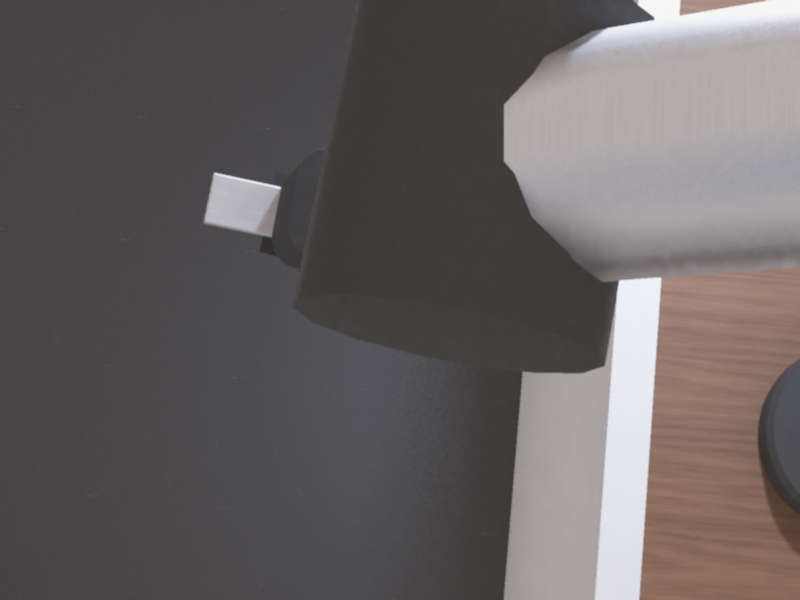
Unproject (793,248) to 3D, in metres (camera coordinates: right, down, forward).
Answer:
(0.097, -0.013, 0.408)

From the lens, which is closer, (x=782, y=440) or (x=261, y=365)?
(x=782, y=440)

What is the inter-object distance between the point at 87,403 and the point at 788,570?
3.763 ft

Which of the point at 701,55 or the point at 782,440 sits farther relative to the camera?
the point at 782,440

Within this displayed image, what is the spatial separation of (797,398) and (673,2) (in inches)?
11.65

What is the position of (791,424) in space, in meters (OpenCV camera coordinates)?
(0.236, 0.075, 0.994)

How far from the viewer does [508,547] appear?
1922mm

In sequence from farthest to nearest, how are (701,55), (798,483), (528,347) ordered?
(798,483), (528,347), (701,55)

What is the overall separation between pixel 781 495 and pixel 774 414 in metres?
0.05

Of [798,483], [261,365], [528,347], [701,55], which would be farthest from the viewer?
[261,365]

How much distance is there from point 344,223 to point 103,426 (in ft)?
5.17

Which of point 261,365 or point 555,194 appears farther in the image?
point 261,365

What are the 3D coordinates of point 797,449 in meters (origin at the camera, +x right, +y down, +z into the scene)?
(0.239, 0.090, 0.991)

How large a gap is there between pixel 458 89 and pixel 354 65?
0.130 feet

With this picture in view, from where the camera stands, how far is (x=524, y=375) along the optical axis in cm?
190.7

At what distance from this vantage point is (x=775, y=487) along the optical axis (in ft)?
3.32

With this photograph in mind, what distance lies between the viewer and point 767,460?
1.00 metres

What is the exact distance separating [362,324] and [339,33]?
1621mm

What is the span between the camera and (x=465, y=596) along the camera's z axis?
1.93 m

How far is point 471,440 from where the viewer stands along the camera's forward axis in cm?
196.0

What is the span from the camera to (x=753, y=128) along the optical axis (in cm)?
39.5

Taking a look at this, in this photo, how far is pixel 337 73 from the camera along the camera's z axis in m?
2.05

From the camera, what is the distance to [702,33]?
414mm
